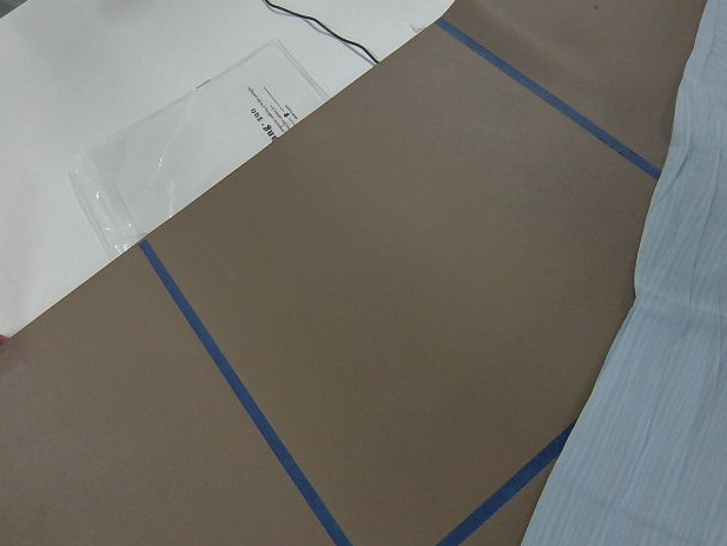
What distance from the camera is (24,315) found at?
0.675 m

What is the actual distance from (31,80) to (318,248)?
65.3 centimetres

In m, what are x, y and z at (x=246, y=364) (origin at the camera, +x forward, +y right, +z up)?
(0.482, -0.103, -0.081)

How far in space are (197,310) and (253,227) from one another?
98mm

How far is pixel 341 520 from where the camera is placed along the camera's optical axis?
1.360 ft

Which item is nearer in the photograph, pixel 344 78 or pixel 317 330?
pixel 317 330

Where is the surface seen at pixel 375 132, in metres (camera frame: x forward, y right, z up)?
(0.564, 0.012, 0.144)

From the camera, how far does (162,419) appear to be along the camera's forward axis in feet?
1.560

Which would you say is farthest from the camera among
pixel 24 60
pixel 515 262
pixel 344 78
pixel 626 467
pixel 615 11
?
pixel 24 60

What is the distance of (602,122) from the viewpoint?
0.519 m

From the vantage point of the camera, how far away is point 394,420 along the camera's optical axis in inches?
17.27

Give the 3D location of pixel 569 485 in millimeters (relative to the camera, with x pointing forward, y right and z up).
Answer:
(393, 148, -153)

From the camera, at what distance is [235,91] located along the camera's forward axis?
77.0cm

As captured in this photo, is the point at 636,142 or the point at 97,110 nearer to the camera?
the point at 636,142

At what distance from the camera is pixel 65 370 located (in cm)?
51.3

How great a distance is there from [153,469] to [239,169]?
302 millimetres

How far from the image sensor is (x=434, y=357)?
45.4 centimetres

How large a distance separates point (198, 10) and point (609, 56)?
24.50 inches

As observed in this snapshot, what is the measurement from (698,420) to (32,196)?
81.6 centimetres

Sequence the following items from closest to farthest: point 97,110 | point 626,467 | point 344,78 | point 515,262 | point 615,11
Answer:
point 626,467
point 515,262
point 615,11
point 344,78
point 97,110

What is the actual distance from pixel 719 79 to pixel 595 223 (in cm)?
19.4

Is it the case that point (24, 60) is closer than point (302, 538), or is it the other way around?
point (302, 538)

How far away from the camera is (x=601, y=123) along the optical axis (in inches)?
20.41
